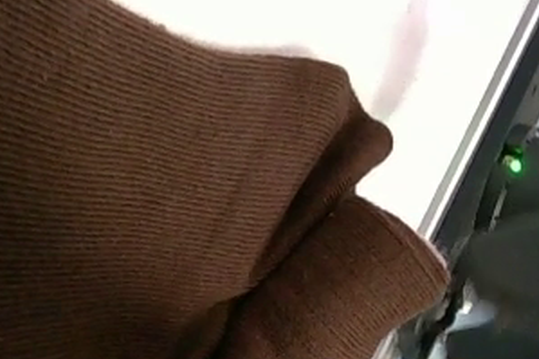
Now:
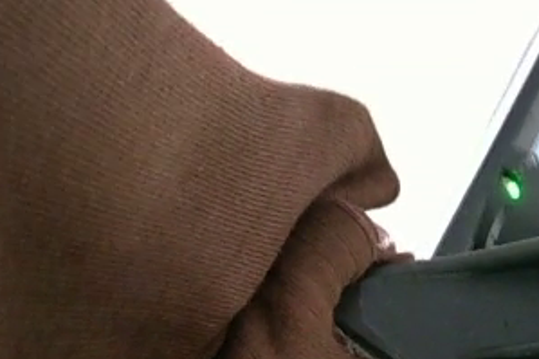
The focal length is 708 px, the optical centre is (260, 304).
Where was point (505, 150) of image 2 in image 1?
[505, 127]
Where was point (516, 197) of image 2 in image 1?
[519, 172]
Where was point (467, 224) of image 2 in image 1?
[468, 205]
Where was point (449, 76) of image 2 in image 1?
[437, 51]
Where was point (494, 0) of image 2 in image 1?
out of view
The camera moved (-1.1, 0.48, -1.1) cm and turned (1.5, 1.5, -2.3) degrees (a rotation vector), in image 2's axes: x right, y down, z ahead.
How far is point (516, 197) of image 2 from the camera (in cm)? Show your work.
Match in image 1: (519, 172)
Lens distortion: small
With the camera's turn undone = (519, 172) rotated by (-1.5, -1.5, 2.3) degrees = (502, 202)
Shift in x = 502 - 516 = -14 px
Pixels from centre = 502 - 260 = 242 px
Depth = (focal length × move right - pixels from centre × move ahead) / shift = (708 × (-1.1) - 242 × (-1.1)) / (-14) = (-778.8 - (-266.2)) / (-14) = -512.6 / (-14) = 36.6 cm
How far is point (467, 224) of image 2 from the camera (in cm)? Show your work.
Match in image 1: (468, 205)
Lens distortion: small
With the camera's turn undone = (468, 205) rotated by (-1.5, -1.5, 2.3) degrees = (451, 232)
Shift in x = 451 - 467 = -16 px
Pixels from centre = 451 - 260 = 191 px
Depth = (focal length × move right - pixels from centre × move ahead) / shift = (708 × (-1.1) - 191 × (-1.1)) / (-16) = (-778.8 - (-210.1)) / (-16) = -568.7 / (-16) = 35.5 cm
